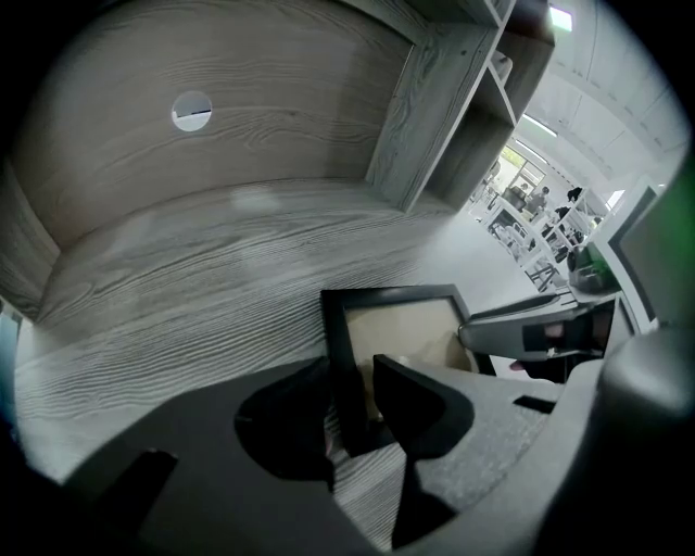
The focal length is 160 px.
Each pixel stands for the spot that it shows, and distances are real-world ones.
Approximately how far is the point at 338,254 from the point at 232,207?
148 mm

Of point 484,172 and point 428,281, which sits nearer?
point 428,281

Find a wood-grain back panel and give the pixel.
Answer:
[272, 98]

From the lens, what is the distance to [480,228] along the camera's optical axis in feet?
1.229

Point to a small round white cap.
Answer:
[193,111]

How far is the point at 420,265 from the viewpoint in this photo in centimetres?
19.3

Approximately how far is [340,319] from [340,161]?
28.1cm

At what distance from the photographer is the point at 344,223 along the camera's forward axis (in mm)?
204

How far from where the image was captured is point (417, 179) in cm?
22.6

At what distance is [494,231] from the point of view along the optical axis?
2.424m

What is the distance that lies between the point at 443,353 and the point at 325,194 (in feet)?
0.831

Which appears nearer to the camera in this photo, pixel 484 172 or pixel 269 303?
pixel 269 303

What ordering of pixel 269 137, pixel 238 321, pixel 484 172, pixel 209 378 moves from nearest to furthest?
pixel 209 378 → pixel 238 321 → pixel 269 137 → pixel 484 172

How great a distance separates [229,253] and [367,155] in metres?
0.298

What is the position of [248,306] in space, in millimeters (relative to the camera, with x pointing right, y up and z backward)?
(-77, -23, -112)

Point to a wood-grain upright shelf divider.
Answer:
(434,121)

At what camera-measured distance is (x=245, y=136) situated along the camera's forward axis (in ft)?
0.517

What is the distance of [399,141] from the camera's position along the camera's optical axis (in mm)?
225

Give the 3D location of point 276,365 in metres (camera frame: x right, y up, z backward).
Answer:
(-0.048, -0.059, -0.095)

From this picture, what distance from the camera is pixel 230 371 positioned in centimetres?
8.3
